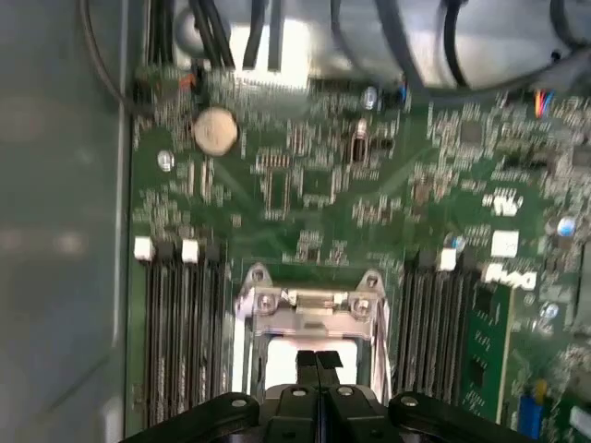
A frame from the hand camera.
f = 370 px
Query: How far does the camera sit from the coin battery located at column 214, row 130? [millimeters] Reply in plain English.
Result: Roughly 170 millimeters from the viewpoint.
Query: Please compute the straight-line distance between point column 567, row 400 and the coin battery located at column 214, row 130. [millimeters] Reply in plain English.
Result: Around 205 millimeters, point to point.
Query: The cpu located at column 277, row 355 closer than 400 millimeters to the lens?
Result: Yes
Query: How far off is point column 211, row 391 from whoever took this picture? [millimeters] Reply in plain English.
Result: Roughly 183 millimeters.
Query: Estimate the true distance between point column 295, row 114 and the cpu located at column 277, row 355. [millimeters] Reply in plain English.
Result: ~116 millimeters
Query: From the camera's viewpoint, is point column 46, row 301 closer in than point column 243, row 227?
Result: Yes
